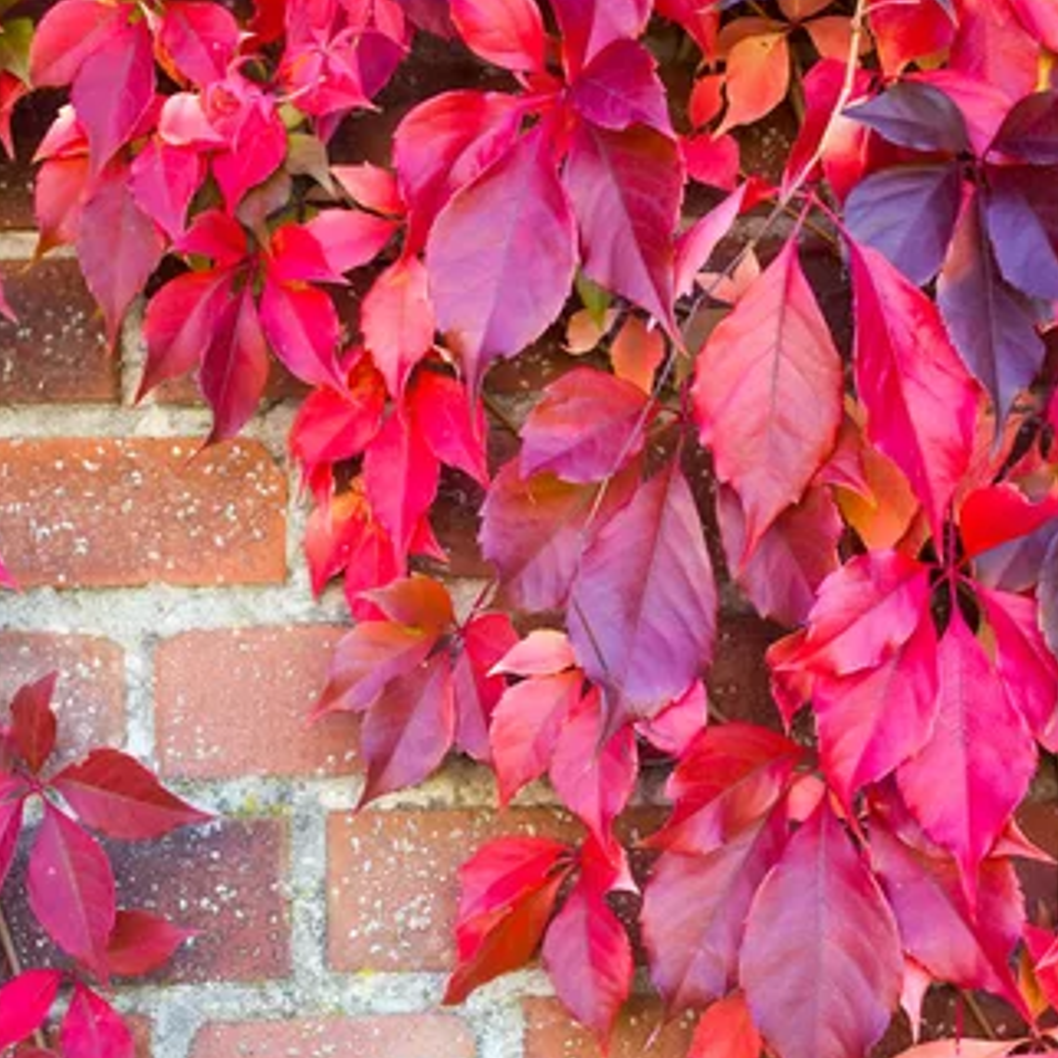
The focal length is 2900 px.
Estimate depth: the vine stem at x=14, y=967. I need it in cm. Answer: ~116.7 cm
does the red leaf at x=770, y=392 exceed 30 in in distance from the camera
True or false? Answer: true
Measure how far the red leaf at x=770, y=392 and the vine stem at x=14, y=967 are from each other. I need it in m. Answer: ~0.389 m
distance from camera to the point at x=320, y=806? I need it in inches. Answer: ~46.4 in
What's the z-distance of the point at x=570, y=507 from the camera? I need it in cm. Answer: ~107.0 cm
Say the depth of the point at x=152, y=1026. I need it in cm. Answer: ~118.0 cm
